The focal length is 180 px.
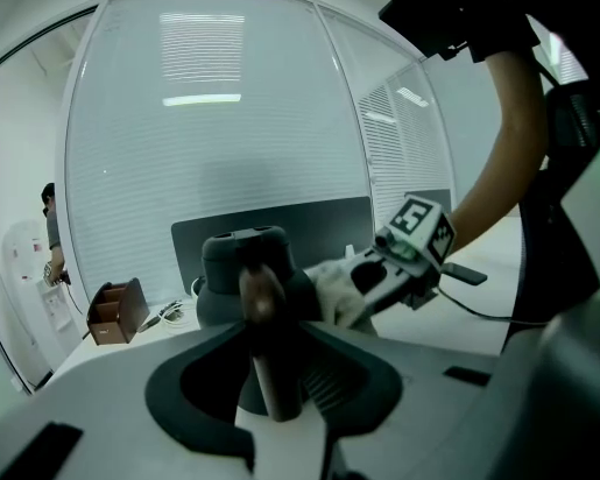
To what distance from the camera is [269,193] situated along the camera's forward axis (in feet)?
1.944

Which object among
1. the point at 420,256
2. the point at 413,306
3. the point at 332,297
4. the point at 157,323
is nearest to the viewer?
the point at 332,297

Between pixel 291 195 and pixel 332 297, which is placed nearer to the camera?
pixel 332 297

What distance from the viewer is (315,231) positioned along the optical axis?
0.656 meters

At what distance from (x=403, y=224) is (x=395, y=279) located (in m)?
0.074

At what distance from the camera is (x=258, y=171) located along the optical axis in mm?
567

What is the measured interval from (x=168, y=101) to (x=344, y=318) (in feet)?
2.477

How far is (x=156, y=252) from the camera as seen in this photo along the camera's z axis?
1.434ft

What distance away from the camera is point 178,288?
0.475 metres

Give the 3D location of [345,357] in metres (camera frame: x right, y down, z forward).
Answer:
(0.020, 0.048, 0.065)

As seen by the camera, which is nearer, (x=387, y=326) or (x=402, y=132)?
(x=387, y=326)

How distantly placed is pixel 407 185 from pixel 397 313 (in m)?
0.825

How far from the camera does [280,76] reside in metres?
0.566

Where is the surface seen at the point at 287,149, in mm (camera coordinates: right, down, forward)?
(-40, -335, 608)

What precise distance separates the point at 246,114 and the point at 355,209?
22.25 inches

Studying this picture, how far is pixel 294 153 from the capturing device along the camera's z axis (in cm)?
62.2

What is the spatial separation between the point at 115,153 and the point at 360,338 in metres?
0.724

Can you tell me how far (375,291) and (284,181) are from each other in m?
0.505

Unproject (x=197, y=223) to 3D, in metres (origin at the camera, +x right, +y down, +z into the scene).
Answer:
(-0.304, -0.050, 0.467)

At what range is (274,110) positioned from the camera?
57.1 centimetres

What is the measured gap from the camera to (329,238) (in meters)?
0.688

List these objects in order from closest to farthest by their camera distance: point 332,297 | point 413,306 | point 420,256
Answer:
point 332,297 < point 420,256 < point 413,306

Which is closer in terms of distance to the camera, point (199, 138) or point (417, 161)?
point (199, 138)
